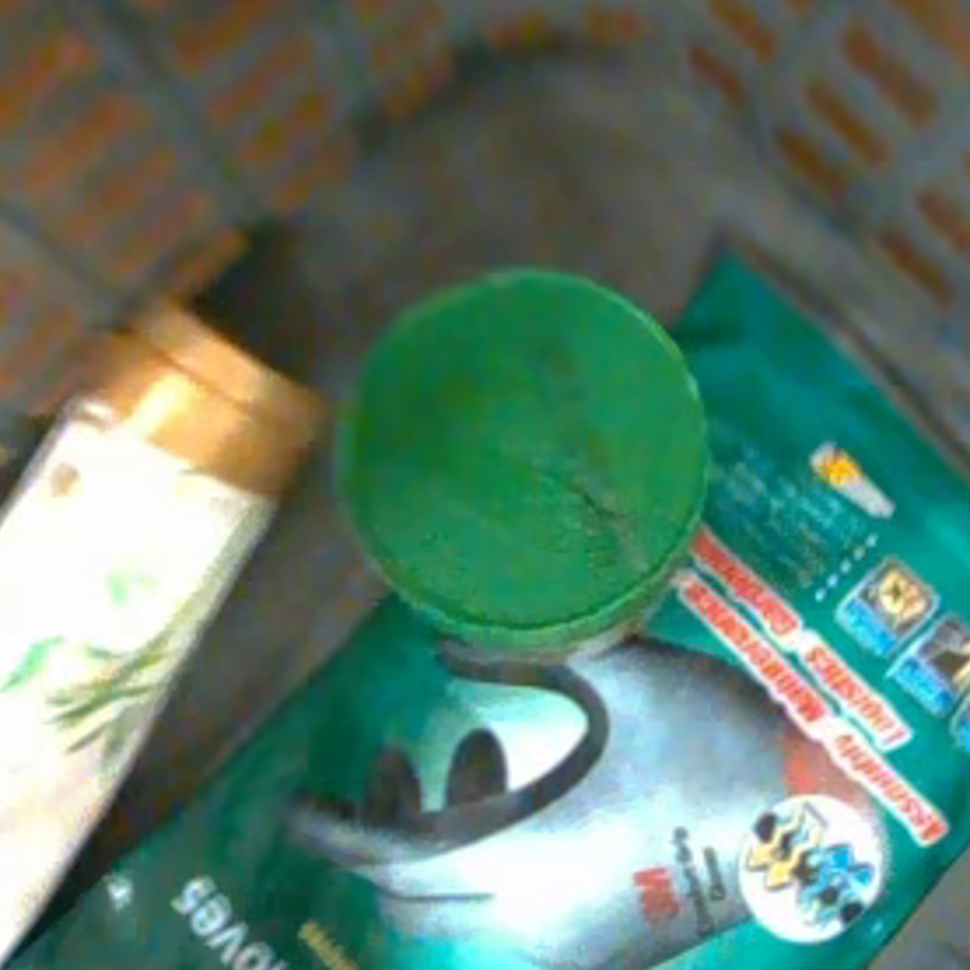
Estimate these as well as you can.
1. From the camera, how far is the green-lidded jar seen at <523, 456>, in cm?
20 centimeters
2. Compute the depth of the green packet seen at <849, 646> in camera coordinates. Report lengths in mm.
264 millimeters
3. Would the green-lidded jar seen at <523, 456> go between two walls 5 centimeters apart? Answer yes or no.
no
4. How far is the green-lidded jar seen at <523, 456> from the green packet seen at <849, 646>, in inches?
4 inches
